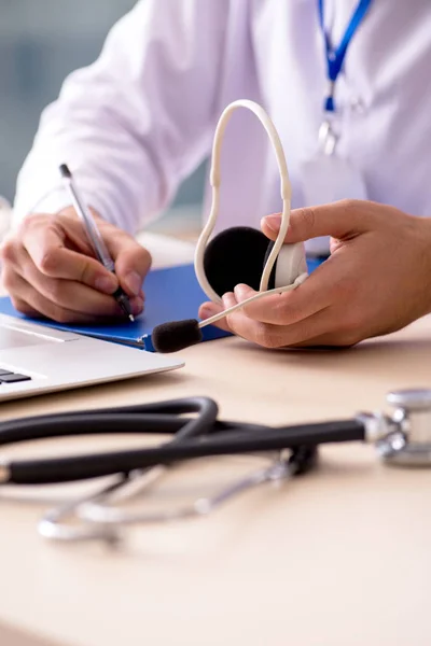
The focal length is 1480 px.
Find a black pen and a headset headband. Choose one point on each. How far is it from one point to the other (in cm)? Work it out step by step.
Black pen: at (95, 237), depth ≈ 133.7 cm
Headset headband: at (217, 194), depth ≈ 113.9 cm
Difference in the image plane ≈ 11.2 cm
Depth difference = 133.7 − 113.9 = 19.8 cm
Total distance = √(difference in the image plane² + depth difference²) = √(11.2² + 19.8²) = 22.7 cm
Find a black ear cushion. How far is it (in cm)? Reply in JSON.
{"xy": [235, 258], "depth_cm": 120.3}
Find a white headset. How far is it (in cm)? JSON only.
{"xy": [276, 251], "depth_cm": 109.5}
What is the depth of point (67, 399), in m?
1.052
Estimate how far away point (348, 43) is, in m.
1.597
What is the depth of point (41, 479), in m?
0.855
